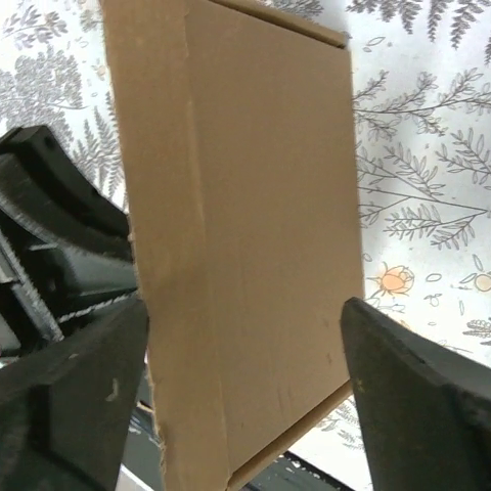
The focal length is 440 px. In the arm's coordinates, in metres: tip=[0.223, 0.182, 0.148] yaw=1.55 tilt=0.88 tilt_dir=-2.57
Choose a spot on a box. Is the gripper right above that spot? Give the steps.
Box: at (231, 72)
Going straight down, the gripper lands at: (380, 245)
Gap right in the image ≈ -0.026 m
Gap up in the image ≈ 0.082 m
Image right, in the arm's axes = (cos(yaw), sin(yaw)) = (cos(1.55), sin(1.55)) = (0.021, 1.000)
Image up, in the arm's axes = (-sin(yaw), cos(yaw)) = (-1.000, 0.021)
Move = gap right × image right + gap up × image up = -0.026 × (0.021, 1.000) + 0.082 × (-1.000, 0.021) = (-0.083, -0.024) m
Goal = tip + move = (0.223, 0.182) + (-0.083, -0.024) = (0.140, 0.158) m
Distance to move = √((-0.083)² + (-0.024)²) = 0.086 m
Lined up (within 0.02 m)? 0.086 ≥ 0.02, so no
